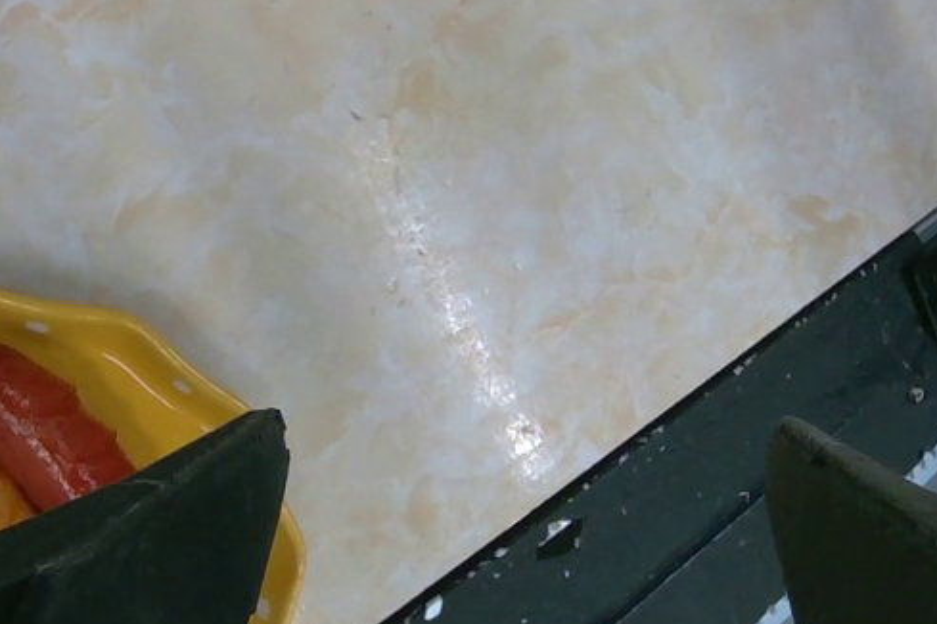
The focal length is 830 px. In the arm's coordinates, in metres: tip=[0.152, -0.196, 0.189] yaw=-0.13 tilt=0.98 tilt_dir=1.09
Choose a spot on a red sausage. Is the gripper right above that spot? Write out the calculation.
Red sausage: at (16, 408)
Where the gripper would land: (297, 394)
Gap right in the picture ≈ -0.089 m
Gap up in the picture ≈ -0.001 m
Picture right, in the arm's axes = (cos(yaw), sin(yaw)) = (cos(-0.13), sin(-0.13)) = (0.992, -0.130)
Picture up, in the arm's axes = (-sin(yaw), cos(yaw)) = (0.130, 0.992)
Move = gap right × picture right + gap up × picture up = -0.089 × (0.992, -0.130) + (-0.001) × (0.130, 0.992) = (-0.088, 0.011) m
Target = tip + move = (0.152, -0.196) + (-0.088, 0.011) = (0.064, -0.185) m
Distance to move = √((-0.088)² + 0.011²) = 0.089 m
Lined up (within 0.02 m)? 0.089 ≥ 0.02, so no
